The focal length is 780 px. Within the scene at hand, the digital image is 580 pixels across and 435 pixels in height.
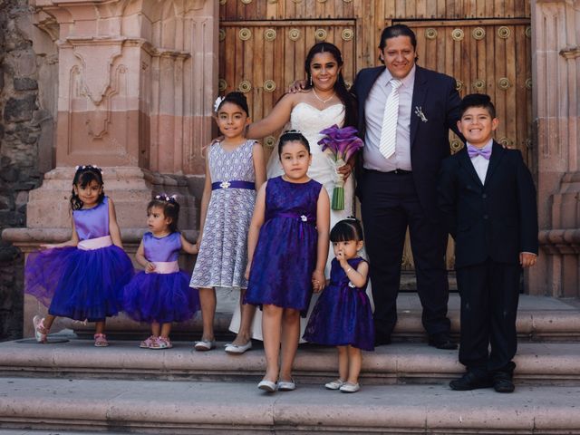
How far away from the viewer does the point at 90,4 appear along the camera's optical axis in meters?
6.67

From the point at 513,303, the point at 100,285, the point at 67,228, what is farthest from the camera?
the point at 67,228

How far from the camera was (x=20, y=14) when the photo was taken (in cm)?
743

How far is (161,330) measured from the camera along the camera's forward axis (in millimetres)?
5137

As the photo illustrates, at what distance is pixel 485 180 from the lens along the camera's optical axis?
4398mm

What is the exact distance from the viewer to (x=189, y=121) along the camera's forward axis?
6.97 metres

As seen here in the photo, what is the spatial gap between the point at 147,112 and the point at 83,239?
181 cm

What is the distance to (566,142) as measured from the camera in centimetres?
653

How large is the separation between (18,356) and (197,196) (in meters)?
2.37

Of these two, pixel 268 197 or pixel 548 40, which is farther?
pixel 548 40

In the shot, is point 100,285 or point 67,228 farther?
point 67,228

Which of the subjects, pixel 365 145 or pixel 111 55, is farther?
pixel 111 55

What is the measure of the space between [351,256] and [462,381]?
3.07 ft

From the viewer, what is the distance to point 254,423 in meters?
4.00

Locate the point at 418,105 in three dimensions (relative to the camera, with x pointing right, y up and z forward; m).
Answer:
(0.81, 0.71, 4.95)

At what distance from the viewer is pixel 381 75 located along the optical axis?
5.16m

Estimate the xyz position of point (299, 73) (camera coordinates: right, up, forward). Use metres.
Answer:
(0.09, 1.35, 7.30)

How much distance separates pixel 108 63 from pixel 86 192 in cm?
171

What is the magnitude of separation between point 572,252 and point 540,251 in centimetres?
28

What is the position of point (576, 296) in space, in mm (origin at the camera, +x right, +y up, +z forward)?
(2322, -642, 6301)

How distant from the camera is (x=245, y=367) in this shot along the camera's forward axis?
4.71 metres

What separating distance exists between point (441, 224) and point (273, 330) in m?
1.34

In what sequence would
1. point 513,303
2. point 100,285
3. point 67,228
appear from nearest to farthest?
point 513,303 < point 100,285 < point 67,228
